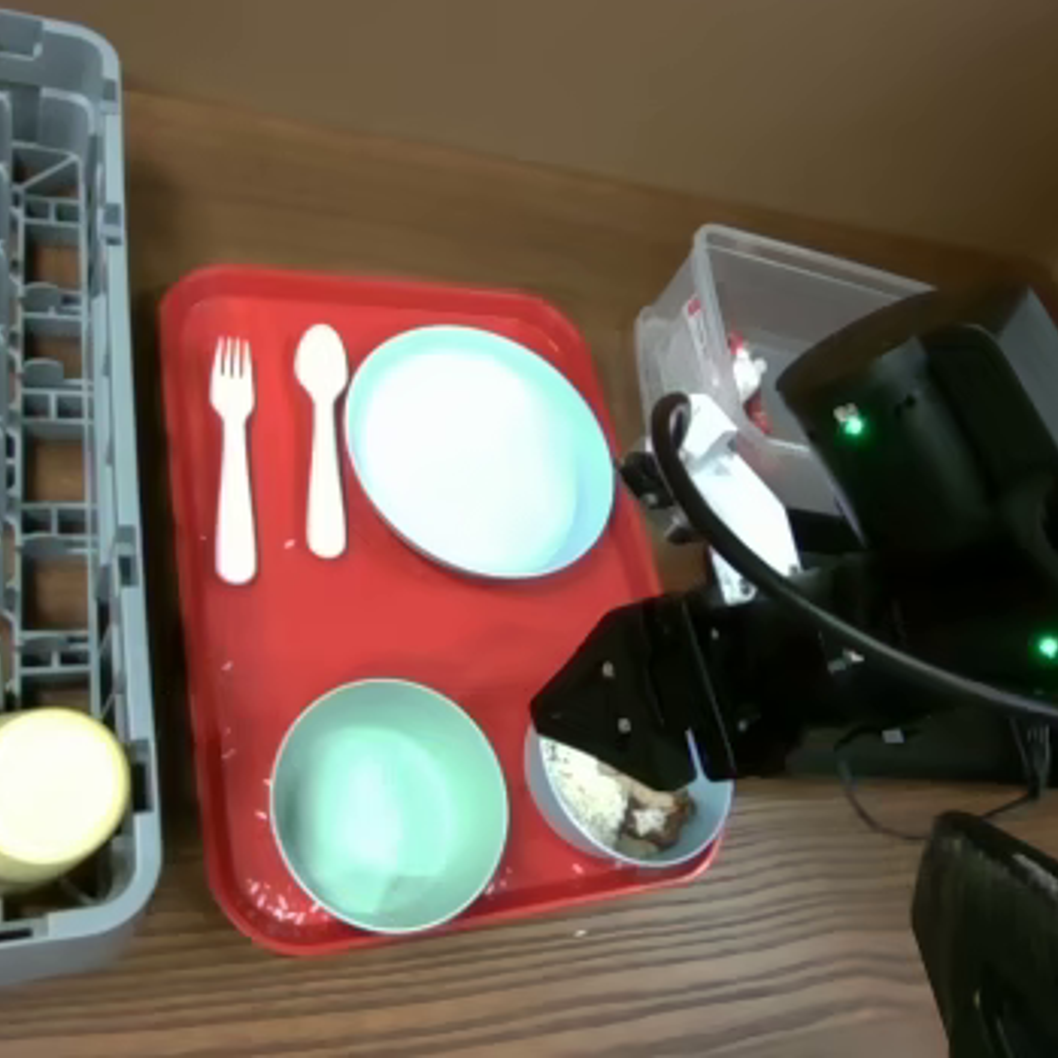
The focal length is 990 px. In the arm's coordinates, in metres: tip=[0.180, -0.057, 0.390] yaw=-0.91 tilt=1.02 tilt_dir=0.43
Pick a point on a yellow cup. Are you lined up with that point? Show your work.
Yellow cup: at (25, 783)
Spot straight below the gripper: (121, 1026)
Error right in the image ≈ -0.054 m
Error up in the image ≈ 0.075 m
Image right, in the arm's axes = (cos(yaw), sin(yaw)) = (cos(-0.91), sin(-0.91)) = (0.614, -0.790)
Image up, in the arm's axes = (-sin(yaw), cos(yaw)) = (0.790, 0.614)
Move = error right × image right + error up × image up = -0.054 × (0.614, -0.790) + 0.075 × (0.790, 0.614) = (0.026, 0.089) m
Goal = tip + move = (0.180, -0.057) + (0.026, 0.089) = (0.206, 0.032) m
Distance to move = √(0.026² + 0.089²) = 0.093 m
Lined up (within 0.02 m)? 0.093 ≥ 0.02, so no
